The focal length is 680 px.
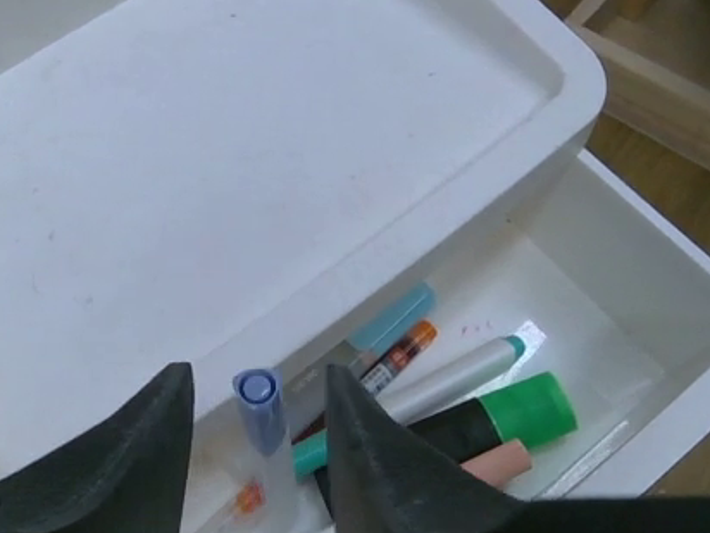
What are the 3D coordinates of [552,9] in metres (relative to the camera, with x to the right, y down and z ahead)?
(0.172, -0.226, 0.621)

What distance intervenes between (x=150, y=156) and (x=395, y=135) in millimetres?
93

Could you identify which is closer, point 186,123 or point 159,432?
point 159,432

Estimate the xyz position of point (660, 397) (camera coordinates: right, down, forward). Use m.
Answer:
(0.117, 0.051, 0.270)

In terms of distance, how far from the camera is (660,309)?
280 mm

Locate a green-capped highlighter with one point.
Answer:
(516, 414)

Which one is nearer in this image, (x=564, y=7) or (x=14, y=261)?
(x=14, y=261)

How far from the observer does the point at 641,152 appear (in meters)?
0.549

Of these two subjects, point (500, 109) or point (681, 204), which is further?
point (681, 204)

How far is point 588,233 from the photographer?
291mm

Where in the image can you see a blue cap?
(259, 401)

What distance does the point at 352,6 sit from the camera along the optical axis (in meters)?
0.289

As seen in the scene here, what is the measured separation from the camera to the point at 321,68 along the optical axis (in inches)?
10.77

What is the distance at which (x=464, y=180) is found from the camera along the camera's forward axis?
0.237 m

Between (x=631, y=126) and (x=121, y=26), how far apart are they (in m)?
0.420

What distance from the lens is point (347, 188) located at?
0.813ft

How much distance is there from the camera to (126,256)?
235 mm

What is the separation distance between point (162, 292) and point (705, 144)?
0.450 meters

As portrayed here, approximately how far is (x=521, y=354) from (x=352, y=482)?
215 millimetres
